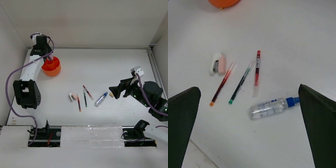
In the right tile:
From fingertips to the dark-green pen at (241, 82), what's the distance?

The Euclidean distance from the gripper fingertips to the dark-green pen at (241, 82) is 0.338 meters.

